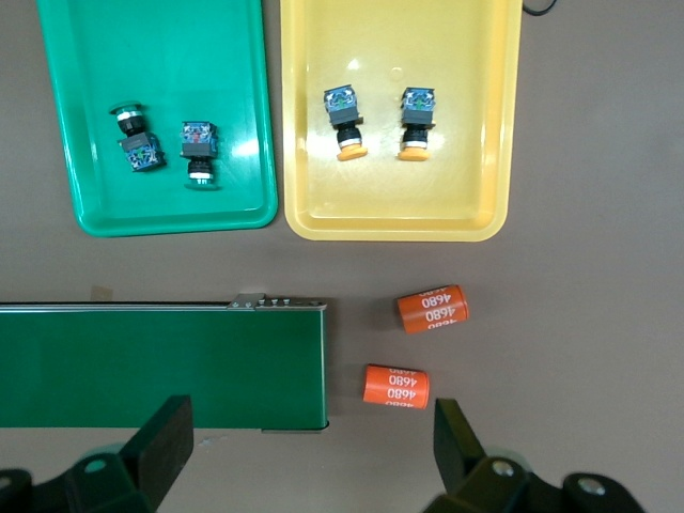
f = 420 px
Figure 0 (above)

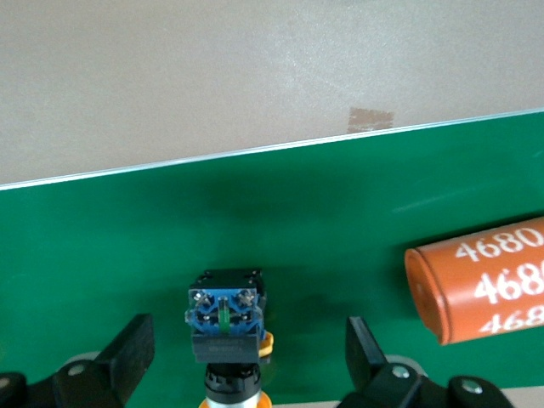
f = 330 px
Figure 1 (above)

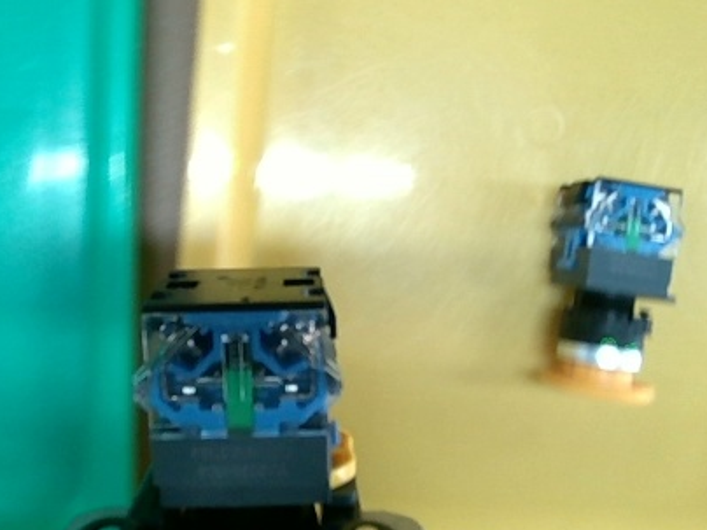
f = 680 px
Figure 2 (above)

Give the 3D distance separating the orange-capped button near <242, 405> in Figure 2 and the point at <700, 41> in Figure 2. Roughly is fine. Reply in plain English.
It comes to 0.25 m.
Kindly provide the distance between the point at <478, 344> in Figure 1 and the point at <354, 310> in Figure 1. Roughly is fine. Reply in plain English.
approx 0.07 m
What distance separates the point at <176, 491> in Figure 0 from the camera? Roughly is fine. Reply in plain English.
0.60 m or so.
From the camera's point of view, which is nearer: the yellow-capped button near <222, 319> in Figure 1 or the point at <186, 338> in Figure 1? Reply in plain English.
The yellow-capped button near <222, 319> in Figure 1 is nearer the lens.
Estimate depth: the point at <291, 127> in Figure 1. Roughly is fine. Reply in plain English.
I'd say 0.22 m.
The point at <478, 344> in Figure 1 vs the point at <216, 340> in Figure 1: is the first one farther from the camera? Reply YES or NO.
YES
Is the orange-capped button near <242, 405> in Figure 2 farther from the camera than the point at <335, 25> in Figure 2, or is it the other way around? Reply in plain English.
It's the point at <335, 25> in Figure 2.
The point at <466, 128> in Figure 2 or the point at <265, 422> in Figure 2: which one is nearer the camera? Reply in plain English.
Should be the point at <265, 422> in Figure 2.
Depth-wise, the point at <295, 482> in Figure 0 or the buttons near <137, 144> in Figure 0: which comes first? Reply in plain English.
The nearer one is the buttons near <137, 144> in Figure 0.
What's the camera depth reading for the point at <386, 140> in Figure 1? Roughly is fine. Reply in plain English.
Estimated at 0.15 m.
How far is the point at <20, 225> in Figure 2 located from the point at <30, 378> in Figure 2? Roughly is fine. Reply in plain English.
About 0.06 m.
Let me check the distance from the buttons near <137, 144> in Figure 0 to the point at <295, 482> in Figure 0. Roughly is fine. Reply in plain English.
Straight line: 0.50 m.
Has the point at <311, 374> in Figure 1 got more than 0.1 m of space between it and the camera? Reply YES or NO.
YES
